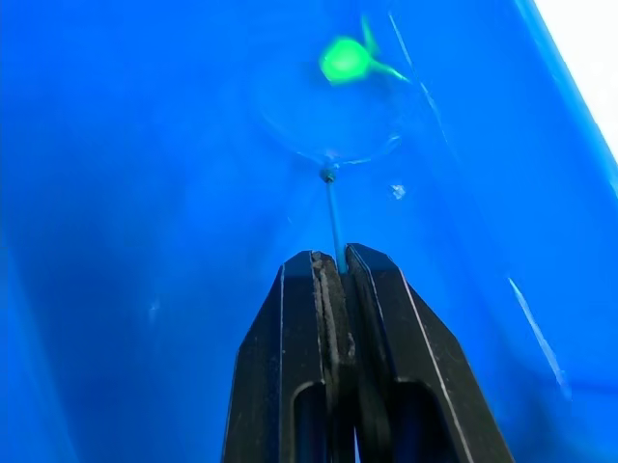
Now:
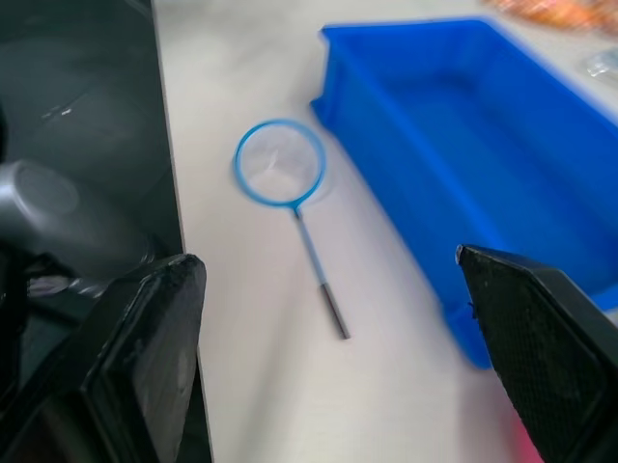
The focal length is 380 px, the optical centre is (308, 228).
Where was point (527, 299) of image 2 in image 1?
on the gripper
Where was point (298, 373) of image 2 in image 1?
out of view
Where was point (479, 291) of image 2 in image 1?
on the gripper
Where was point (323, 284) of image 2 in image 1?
out of view
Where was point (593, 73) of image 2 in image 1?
out of view
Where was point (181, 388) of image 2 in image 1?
on the gripper
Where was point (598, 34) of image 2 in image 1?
out of view
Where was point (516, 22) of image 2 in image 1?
out of view
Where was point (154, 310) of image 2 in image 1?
on the gripper
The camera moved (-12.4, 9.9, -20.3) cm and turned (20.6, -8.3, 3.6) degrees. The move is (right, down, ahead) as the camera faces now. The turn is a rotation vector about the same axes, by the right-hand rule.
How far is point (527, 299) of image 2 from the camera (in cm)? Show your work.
In image 1: it moves with the camera, so can't triangulate
Depth ≈ 7.0 cm
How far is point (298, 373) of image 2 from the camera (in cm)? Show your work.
In image 1: out of view, so can't triangulate
Depth ≈ 23.0 cm
